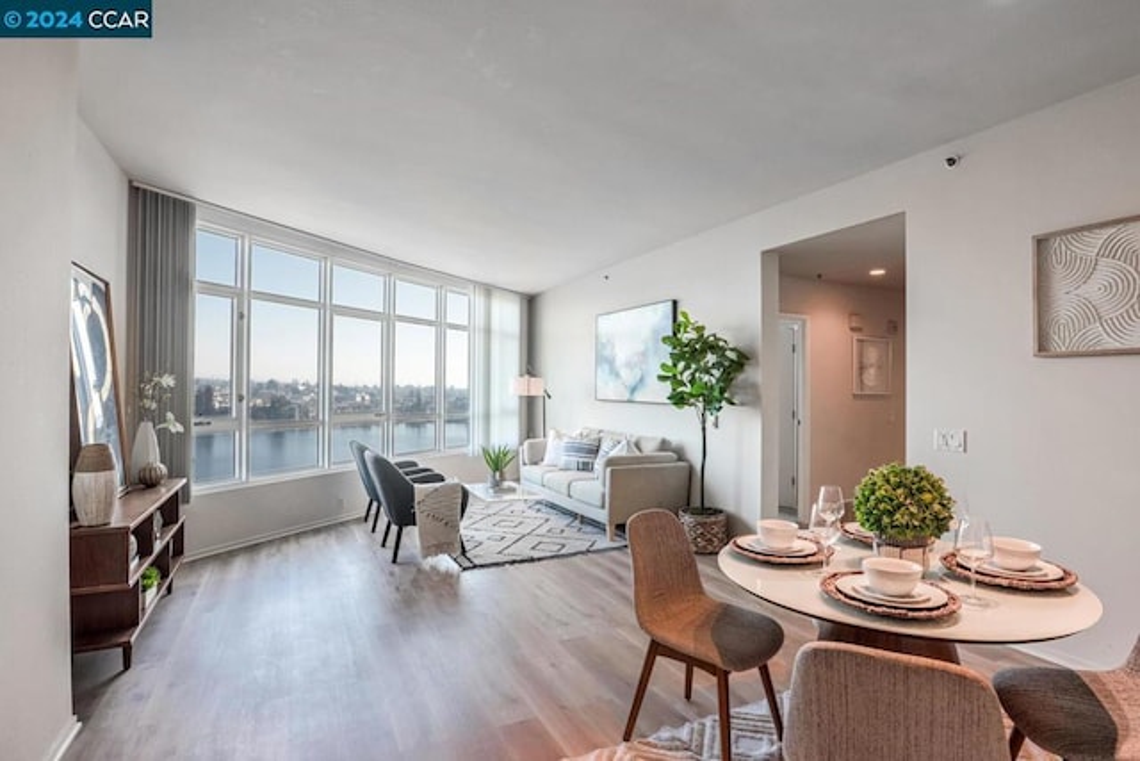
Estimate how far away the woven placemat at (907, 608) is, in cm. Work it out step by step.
Opposite edges: (820, 585), (960, 607)
True size ≈ 36.3 cm
Size in the image = √((960 − 820)² + (607 − 585)²) = 142 px
Focal length ≈ 560 px
Depth = focal length × true size / size in the image = 560 × 36.3 / 142 = 143.2 cm
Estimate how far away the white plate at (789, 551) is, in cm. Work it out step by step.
Opposite edges: (733, 543), (819, 548)
True size ≈ 29.2 cm
Size in the image = √((819 − 733)² + (548 − 543)²) = 86 px
Depth = focal length × true size / size in the image = 560 × 29.2 / 86 = 190.1 cm
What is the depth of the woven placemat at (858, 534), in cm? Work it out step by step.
Opposite edges: (841, 525), (875, 540)
True size ≈ 13.8 cm
Size in the image = √((875 − 841)² + (540 − 525)²) = 37 px
Depth = focal length × true size / size in the image = 560 × 13.8 / 37 = 208.9 cm
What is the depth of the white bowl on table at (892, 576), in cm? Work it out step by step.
Opposite edges: (861, 568), (923, 573)
True size ≈ 16.5 cm
Size in the image = √((923 − 861)² + (573 − 568)²) = 62 px
Depth = focal length × true size / size in the image = 560 × 16.5 / 62 = 149.0 cm
